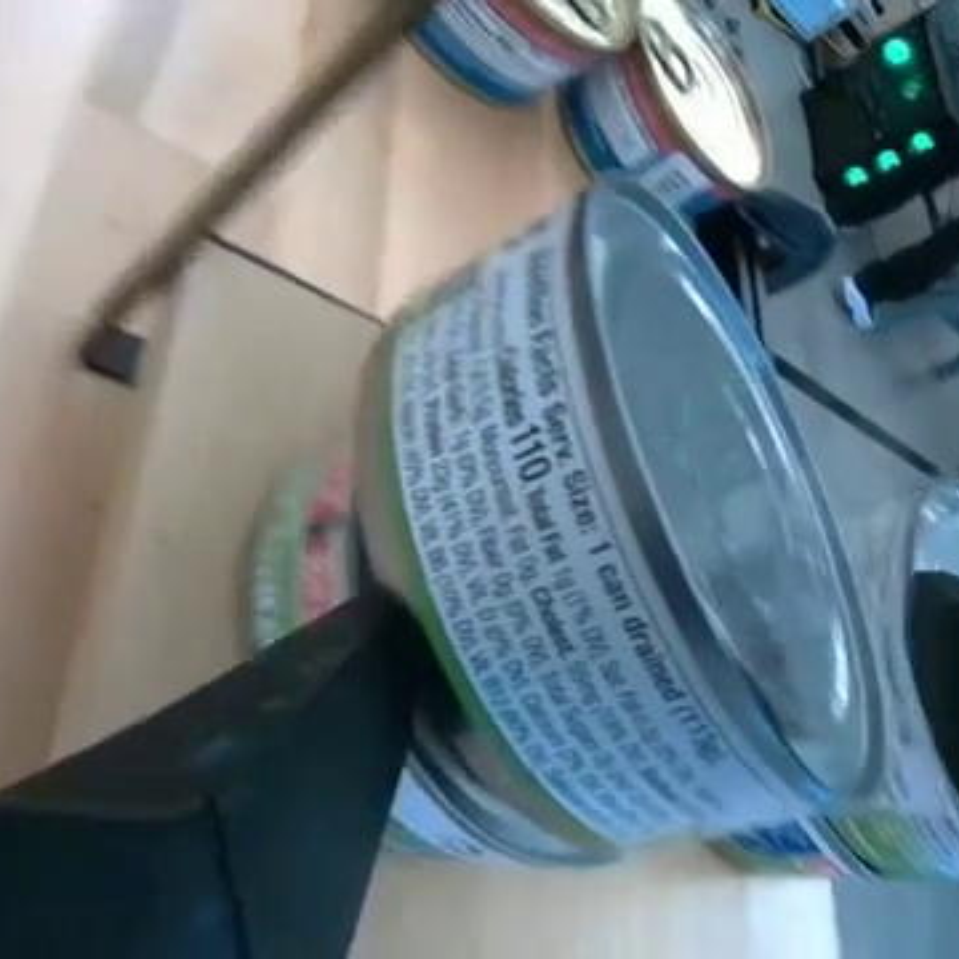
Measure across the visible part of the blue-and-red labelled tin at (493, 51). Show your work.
Actual span ≈ 6.5 cm
Edges: (422, 51), (616, 51)
Span in the image = 616 - 422 = 194 px
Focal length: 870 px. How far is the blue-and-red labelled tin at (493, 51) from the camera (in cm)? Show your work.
Distance = focal length · actual span / span in the image = 870 · 6.5 / 194 = 29.1 cm
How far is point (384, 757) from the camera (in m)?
0.092
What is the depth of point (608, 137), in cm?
32.3
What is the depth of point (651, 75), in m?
0.307
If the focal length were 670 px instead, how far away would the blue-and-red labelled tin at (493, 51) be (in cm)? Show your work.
Distance = focal length · actual span / span in the image = 670 · 6.5 / 194 = 22.4 cm
